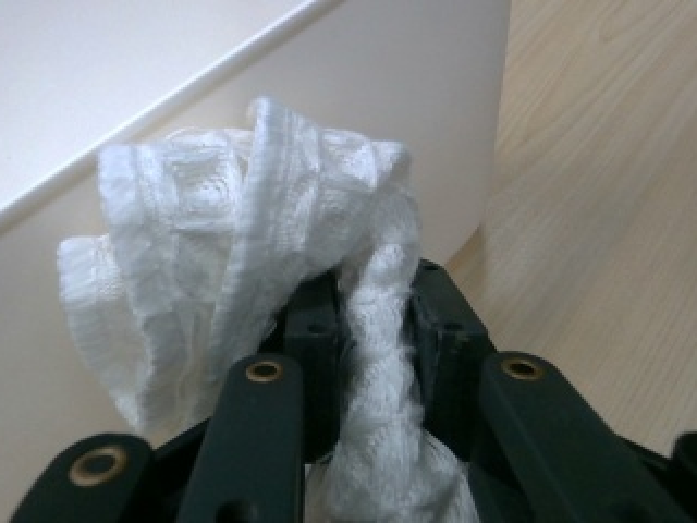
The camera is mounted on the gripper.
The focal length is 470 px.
- Depth of the point at x=245, y=282 from the viewer? No need to be exact.
- 8 cm
- Give the depth of the white cloth at x=236, y=251 relative to the camera. No need to be exact.
- 8 cm
- What is the true 3D distance from the point at x=475, y=443 to the point at x=242, y=334? No need to be exact.
- 4 cm
- does the point at x=432, y=70 sit further than 30 cm away from the lens
(yes/no)
- No
- What's the camera depth reading for the point at x=606, y=325? No need to be exact.
- 19 cm
- Find the depth of the point at x=475, y=443. No need to be exact.
- 8 cm
- I'm trying to figure out if the point at x=242, y=334 or the point at x=663, y=35 is closer to the camera. Which?
- The point at x=242, y=334
- So how far away from us is the point at x=545, y=482 in this picture? No need to be exact.
- 5 cm
